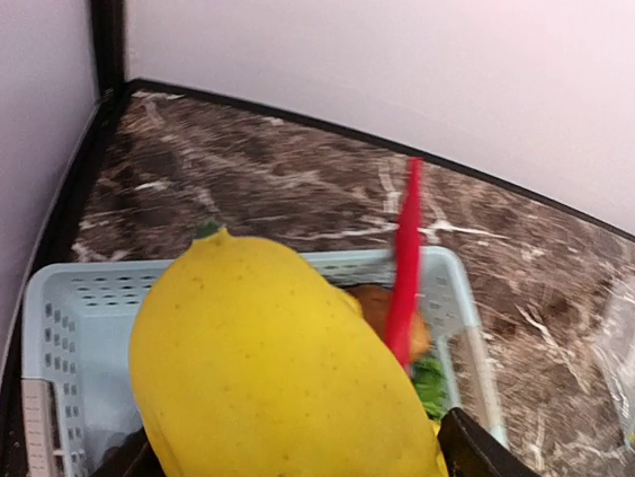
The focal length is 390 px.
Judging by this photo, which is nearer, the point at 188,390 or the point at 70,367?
the point at 188,390

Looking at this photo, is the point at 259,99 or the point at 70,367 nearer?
the point at 70,367

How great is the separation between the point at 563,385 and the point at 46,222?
1.959ft

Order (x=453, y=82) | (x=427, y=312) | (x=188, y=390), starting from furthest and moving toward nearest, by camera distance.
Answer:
(x=453, y=82) → (x=427, y=312) → (x=188, y=390)

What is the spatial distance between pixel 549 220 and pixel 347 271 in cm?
40.1

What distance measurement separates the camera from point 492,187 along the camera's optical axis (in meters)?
0.479

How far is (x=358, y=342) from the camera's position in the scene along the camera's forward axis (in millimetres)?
78

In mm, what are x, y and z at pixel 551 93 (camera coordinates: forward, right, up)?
(371, 273, 166)

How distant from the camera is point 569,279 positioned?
0.463 metres

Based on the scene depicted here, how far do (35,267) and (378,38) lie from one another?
0.392 meters

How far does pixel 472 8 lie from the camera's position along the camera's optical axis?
0.968ft

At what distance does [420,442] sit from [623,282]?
631 mm

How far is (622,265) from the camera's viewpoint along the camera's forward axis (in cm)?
54.3

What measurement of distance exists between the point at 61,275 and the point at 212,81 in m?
0.285

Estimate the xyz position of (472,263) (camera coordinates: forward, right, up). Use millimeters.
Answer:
(406, 172, -28)

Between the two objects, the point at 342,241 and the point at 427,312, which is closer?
the point at 427,312

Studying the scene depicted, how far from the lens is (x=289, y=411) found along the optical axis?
67mm

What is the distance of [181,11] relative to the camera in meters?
0.310

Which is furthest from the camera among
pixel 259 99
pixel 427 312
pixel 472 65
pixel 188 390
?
pixel 259 99

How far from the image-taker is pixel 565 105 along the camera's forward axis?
384 millimetres

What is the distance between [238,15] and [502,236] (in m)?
0.391

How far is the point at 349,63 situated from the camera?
36.8 centimetres

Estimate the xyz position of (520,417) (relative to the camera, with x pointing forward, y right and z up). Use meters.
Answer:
(0.342, 0.217, -0.190)
